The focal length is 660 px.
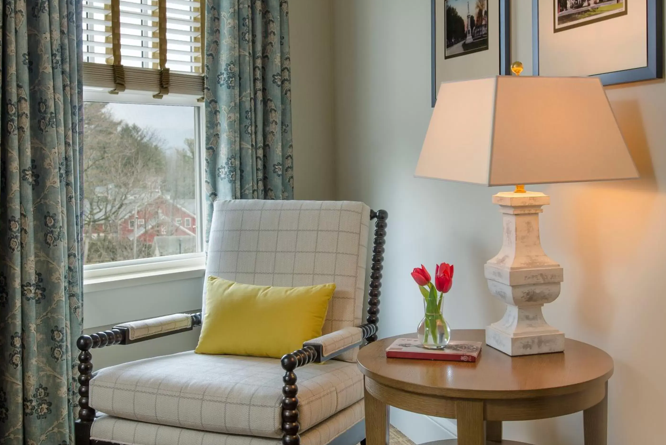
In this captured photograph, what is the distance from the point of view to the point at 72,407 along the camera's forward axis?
262 cm

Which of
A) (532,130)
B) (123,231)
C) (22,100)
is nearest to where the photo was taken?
(532,130)

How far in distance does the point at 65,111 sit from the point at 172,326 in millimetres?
938

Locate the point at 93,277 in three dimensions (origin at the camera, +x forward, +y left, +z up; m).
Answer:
(2.84, 1.04, -0.24)

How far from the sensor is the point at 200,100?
10.1 feet

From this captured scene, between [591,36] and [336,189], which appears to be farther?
[336,189]

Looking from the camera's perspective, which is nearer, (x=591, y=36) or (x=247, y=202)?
(x=591, y=36)

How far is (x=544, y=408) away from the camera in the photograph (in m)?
1.51

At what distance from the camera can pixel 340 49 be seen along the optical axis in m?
3.33

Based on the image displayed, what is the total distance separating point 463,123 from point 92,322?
184 centimetres

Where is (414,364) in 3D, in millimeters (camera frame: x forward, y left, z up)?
(1707, -212, -367)

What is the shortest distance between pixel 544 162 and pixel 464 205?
90cm

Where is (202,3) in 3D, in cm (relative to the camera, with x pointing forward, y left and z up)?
(305, 60, 101)

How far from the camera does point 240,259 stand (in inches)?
104

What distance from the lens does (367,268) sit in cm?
325

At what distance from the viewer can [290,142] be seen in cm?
321

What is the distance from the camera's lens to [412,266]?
283 cm

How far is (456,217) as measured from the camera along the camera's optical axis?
2.52 m

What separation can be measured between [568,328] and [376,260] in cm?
77

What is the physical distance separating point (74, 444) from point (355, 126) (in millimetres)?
1863

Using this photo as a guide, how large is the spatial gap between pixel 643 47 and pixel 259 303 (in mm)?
1436

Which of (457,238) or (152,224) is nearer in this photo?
(457,238)

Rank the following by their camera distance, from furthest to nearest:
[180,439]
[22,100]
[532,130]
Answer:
[22,100], [180,439], [532,130]
